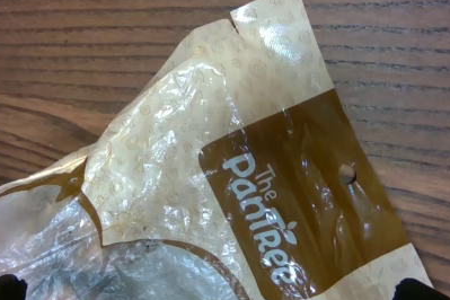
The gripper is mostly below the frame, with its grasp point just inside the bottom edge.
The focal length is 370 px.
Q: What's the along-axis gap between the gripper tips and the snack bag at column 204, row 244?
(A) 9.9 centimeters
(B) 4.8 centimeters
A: (B)
